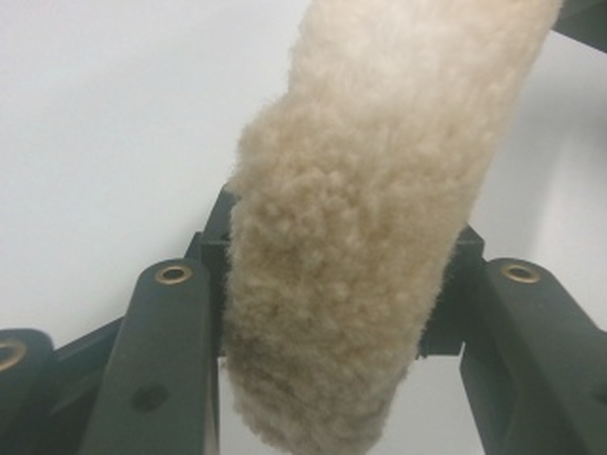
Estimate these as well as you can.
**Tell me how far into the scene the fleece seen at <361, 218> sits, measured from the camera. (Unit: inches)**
2.7

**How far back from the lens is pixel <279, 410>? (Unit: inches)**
3.4

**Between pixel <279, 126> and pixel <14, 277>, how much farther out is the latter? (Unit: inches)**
3.7

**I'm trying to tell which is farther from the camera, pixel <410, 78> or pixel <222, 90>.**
pixel <222, 90>

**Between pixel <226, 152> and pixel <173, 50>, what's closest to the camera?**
pixel <226, 152>

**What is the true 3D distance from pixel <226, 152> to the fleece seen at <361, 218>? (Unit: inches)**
7.1

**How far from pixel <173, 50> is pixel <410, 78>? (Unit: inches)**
10.6

